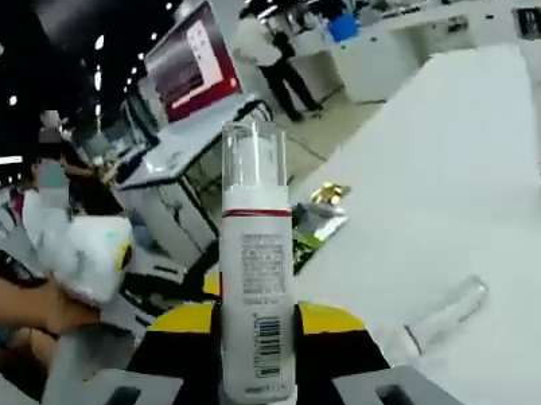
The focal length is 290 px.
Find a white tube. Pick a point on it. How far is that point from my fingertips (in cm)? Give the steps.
Where the fingertips would meet: at (280, 297), depth ≈ 12.8 cm
White tube: at (256, 253), depth ≈ 10.5 cm
Ahead = object depth − fingertip depth = 10.5 − 12.8 = -2.3 cm
Right of the fingertips ≈ -1.2 cm
Down from the fingertips ≈ -2.8 cm
Straight-line distance = √(ahead² + right² + down²) = √((-2.3)² + (-1.2)² + (-2.8)²) = 3.8 cm
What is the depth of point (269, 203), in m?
0.111
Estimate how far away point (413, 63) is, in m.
2.470
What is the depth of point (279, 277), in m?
0.104
